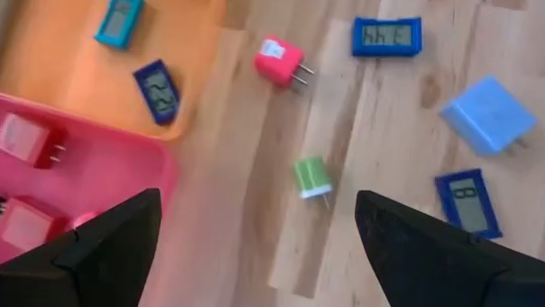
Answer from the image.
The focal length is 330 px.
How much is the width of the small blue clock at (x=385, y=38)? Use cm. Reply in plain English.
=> Close to 3.6 cm.
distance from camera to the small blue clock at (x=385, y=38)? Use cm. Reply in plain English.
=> I'd say 31.7 cm.
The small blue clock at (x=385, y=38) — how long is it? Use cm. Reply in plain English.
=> Around 6.3 cm long.
